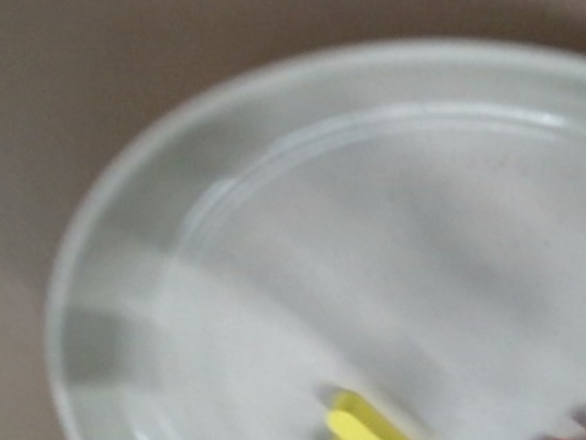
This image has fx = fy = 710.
From where the picture was taken, pixel (x=517, y=176) is about 141mm away.
Of pixel (x=453, y=270) and pixel (x=345, y=409), the shallower in depth is pixel (x=453, y=270).
In camera coordinates, pixel (x=156, y=332) has a depth of 186mm.
The distance between the lens and pixel (x=24, y=21) is 167mm.
